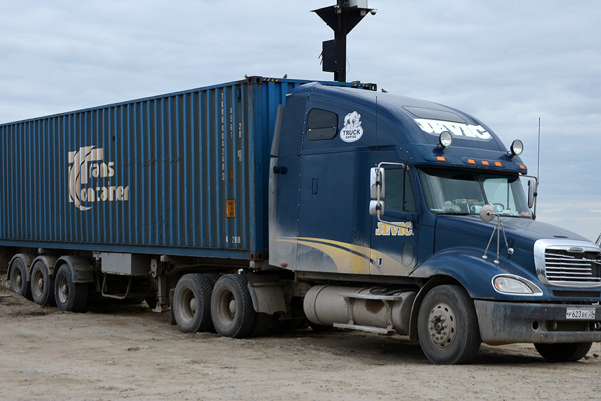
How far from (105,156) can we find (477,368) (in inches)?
360

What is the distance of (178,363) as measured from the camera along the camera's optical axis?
9725 millimetres

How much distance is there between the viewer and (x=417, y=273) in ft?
31.7

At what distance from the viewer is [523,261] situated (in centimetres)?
897

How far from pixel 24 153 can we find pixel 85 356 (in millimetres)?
9282

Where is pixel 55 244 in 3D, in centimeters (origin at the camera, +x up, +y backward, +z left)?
(-95, -1713, 526)

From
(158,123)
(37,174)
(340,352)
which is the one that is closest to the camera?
(340,352)

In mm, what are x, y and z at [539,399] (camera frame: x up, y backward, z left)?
(-1795, -7119, -2160)

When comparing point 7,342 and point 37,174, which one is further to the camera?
point 37,174

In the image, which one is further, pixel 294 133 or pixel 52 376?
pixel 294 133

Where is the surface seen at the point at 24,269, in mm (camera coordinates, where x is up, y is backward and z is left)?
(-1604, -18578, 6422)

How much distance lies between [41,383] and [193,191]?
545cm

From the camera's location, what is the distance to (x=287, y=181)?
11.5 meters

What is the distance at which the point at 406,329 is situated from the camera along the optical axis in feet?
32.4

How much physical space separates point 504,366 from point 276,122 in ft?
16.0

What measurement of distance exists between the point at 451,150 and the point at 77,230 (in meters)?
9.10

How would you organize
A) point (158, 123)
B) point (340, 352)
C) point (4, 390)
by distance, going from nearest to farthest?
point (4, 390), point (340, 352), point (158, 123)

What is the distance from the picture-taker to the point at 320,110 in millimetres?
11187

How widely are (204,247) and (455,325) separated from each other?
5.03 meters

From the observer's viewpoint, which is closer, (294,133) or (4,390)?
(4,390)

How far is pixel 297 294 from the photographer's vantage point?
11.9 metres

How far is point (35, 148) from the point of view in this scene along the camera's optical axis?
17932 mm

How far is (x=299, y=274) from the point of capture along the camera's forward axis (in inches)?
457
